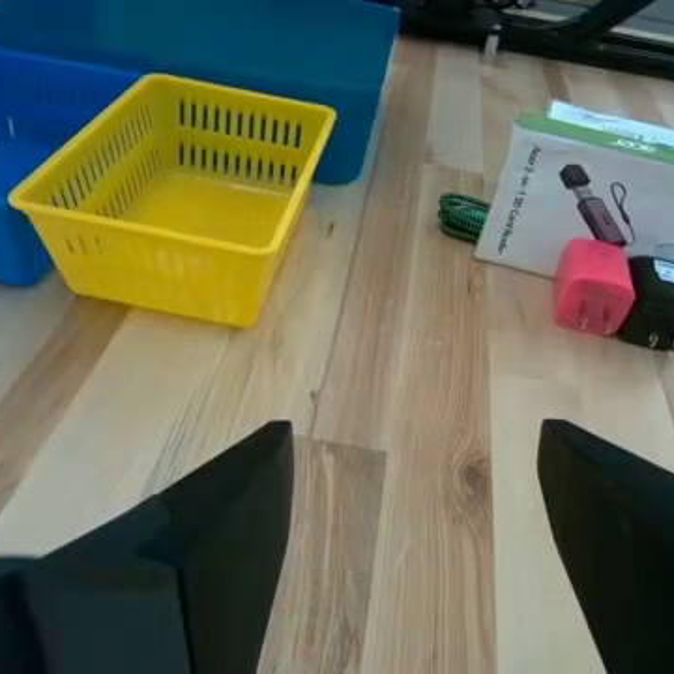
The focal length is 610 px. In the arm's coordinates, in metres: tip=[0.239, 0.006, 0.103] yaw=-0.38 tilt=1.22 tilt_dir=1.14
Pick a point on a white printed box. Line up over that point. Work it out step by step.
White printed box: pixel (616, 188)
Spot straight below the gripper: below the picture
Offset right in the picture ≈ 0.122 m
Offset up in the picture ≈ 0.214 m
Picture right, in the arm's axes = (cos(yaw), sin(yaw)) = (cos(-0.38), sin(-0.38)) = (0.929, -0.371)
Picture up, in the arm's axes = (-sin(yaw), cos(yaw)) = (0.371, 0.929)
Move = offset right × picture right + offset up × picture up = 0.122 × (0.929, -0.371) + 0.214 × (0.371, 0.929) = (0.193, 0.154) m
Goal = tip + move = (0.239, 0.006) + (0.193, 0.154) = (0.432, 0.160) m
Length of the move = √(0.193² + 0.154²) = 0.247 m
Lined up already (within 0.02 m)? 0.247 ≥ 0.02, so no
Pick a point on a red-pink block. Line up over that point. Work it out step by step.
Red-pink block: pixel (594, 283)
Spot straight below the gripper: below the picture
Offset right in the picture ≈ 0.112 m
Offset up in the picture ≈ 0.174 m
Picture right, in the arm's axes = (cos(yaw), sin(yaw)) = (cos(-0.38), sin(-0.38)) = (0.929, -0.371)
Picture up, in the arm's axes = (-sin(yaw), cos(yaw)) = (0.371, 0.929)
Move = offset right × picture right + offset up × picture up = 0.112 × (0.929, -0.371) + 0.174 × (0.371, 0.929) = (0.169, 0.120) m
Goal = tip + move = (0.239, 0.006) + (0.169, 0.120) = (0.408, 0.126) m
Length of the move = √(0.169² + 0.120²) = 0.207 m
Lined up already (within 0.02 m)? 0.207 ≥ 0.02, so no
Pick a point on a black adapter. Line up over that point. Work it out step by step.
Black adapter: pixel (663, 311)
Spot straight below the gripper: below the picture
Offset right in the picture ≈ 0.146 m
Offset up in the picture ≈ 0.165 m
Picture right, in the arm's axes = (cos(yaw), sin(yaw)) = (cos(-0.38), sin(-0.38)) = (0.929, -0.371)
Picture up, in the arm's axes = (-sin(yaw), cos(yaw)) = (0.371, 0.929)
Move = offset right × picture right + offset up × picture up = 0.146 × (0.929, -0.371) + 0.165 × (0.371, 0.929) = (0.197, 0.099) m
Goal = tip + move = (0.239, 0.006) + (0.197, 0.099) = (0.436, 0.105) m
Length of the move = √(0.197² + 0.099²) = 0.220 m
Lined up already (within 0.02 m)? 0.220 ≥ 0.02, so no
